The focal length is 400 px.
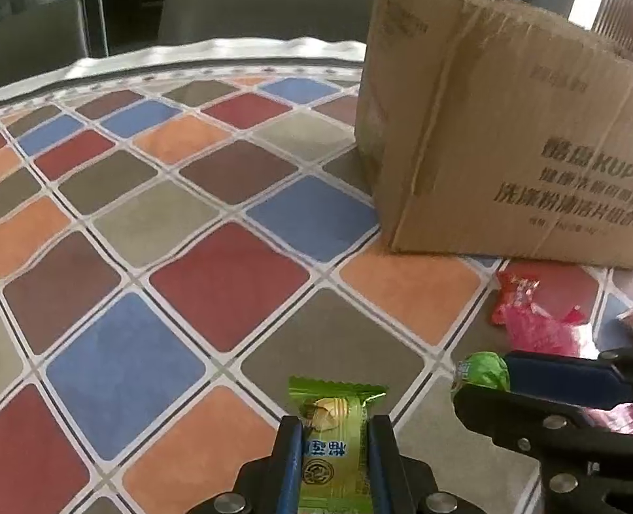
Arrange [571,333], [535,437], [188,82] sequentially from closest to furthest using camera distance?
[535,437]
[571,333]
[188,82]

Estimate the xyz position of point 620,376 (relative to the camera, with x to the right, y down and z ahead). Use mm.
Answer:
(108, 37, 108)

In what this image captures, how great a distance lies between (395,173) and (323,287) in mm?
73

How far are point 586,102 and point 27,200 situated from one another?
0.377 meters

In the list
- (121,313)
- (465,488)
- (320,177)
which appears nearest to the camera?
(465,488)

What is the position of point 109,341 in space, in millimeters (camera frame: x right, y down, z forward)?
(-107, 39, 184)

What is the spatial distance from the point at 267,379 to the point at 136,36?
3.320 m

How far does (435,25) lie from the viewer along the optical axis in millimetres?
150

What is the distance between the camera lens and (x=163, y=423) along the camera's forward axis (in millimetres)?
157

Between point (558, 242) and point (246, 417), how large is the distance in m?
0.217

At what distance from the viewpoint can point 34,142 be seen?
0.331m

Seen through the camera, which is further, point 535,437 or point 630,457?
point 535,437

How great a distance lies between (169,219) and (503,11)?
220 millimetres

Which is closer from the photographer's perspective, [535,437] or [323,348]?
[535,437]

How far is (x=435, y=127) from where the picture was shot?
17.2 centimetres

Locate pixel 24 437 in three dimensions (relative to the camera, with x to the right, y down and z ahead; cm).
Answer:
(-14.4, 7.9, 14.2)

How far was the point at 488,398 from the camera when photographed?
4.86 inches

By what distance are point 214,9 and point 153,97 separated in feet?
0.870

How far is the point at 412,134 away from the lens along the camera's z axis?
184 mm

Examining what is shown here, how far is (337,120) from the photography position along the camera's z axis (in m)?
0.358

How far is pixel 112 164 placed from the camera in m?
0.294

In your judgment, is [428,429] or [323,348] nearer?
[428,429]

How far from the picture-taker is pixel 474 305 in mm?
216
